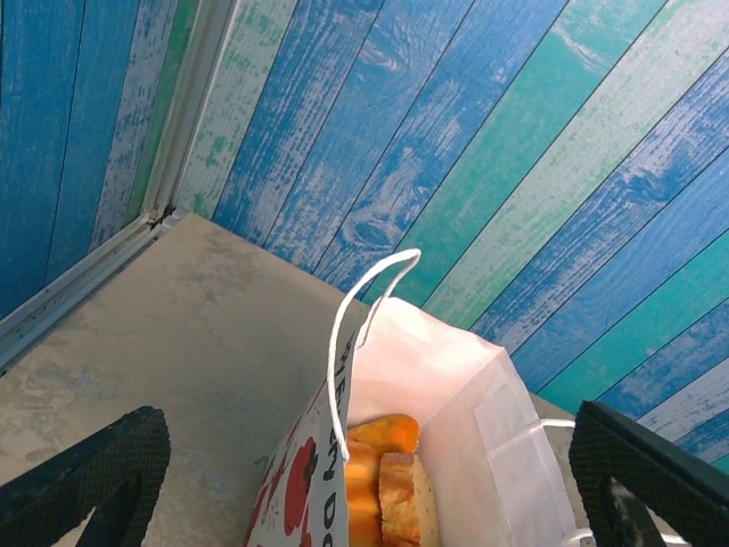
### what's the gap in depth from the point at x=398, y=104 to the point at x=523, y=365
The point at x=523, y=365 is 0.201 m farther back.

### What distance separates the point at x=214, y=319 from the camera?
That's 0.578 m.

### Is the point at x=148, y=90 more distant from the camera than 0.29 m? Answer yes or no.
yes

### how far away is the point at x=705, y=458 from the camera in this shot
Looks like 0.858 m.

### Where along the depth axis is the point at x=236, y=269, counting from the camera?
I'd say 0.665 m.

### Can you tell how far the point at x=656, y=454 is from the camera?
Looks like 0.069 m.

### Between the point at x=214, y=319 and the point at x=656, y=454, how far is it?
Around 0.565 m.

